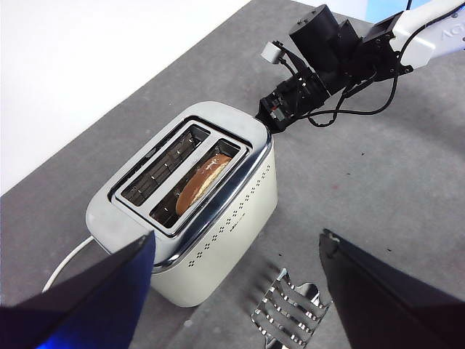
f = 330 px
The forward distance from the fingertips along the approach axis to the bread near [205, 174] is 275 mm.
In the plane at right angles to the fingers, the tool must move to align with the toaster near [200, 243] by 43 mm to the left and 137 mm down.
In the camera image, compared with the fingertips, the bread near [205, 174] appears higher.
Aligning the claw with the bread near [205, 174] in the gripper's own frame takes 40 mm to the left and 74 mm down.
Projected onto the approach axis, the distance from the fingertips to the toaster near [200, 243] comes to 214 mm.
